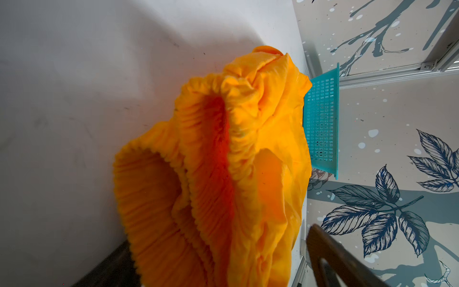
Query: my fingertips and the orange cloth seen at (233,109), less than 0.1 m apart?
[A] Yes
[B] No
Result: A
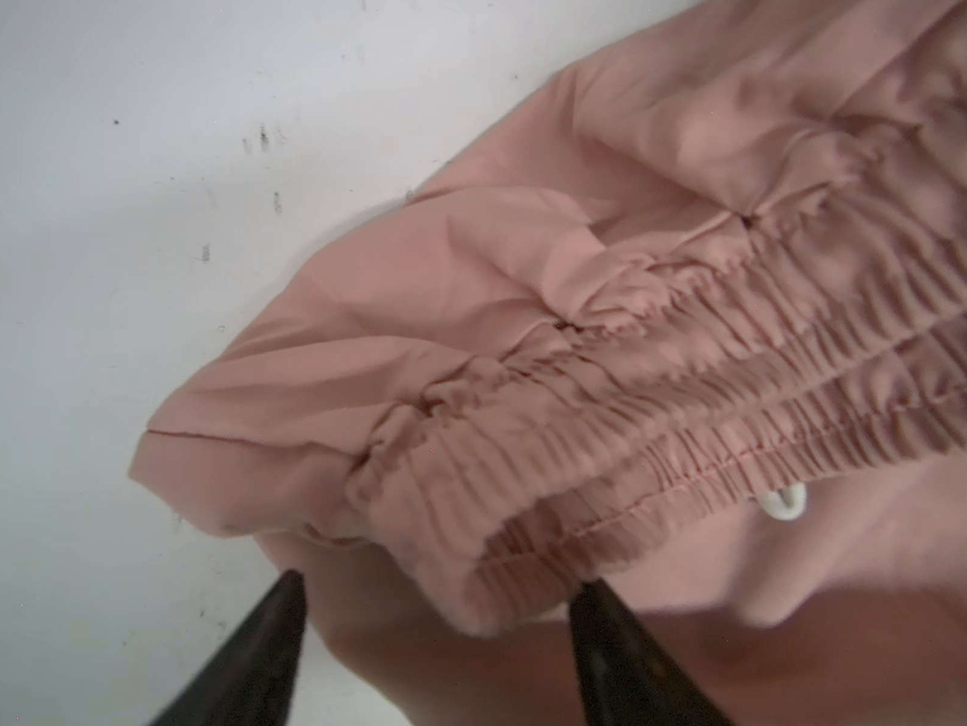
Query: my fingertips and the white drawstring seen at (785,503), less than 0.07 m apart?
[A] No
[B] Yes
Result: A
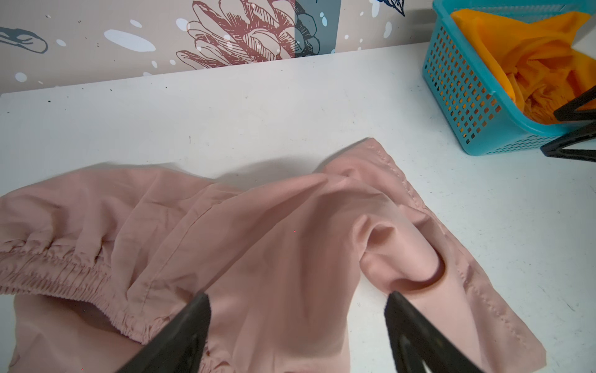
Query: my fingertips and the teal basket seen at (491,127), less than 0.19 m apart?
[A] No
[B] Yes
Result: A
